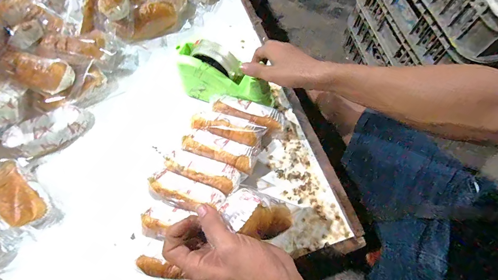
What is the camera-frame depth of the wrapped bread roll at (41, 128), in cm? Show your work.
Edge pixels: (0, 152), (94, 116)
Real size across the line of sight ≈ 19.8 cm
Apparent size = √((94 - 0)² + (152 - 116)²) = 101 px
Focal length ≈ 250 px
Distance = focal length × real size / apparent size = 250 × 19.8 / 101 = 49.0 cm
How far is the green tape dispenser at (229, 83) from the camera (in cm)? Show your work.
Edge pixels: (179, 76), (268, 83)
Real size across the line of sight ≈ 16.8 cm
Apparent size = √((268 - 179)² + (83 - 76)²) = 89 px
Distance = focal length × real size / apparent size = 250 × 16.8 / 89 = 47.2 cm
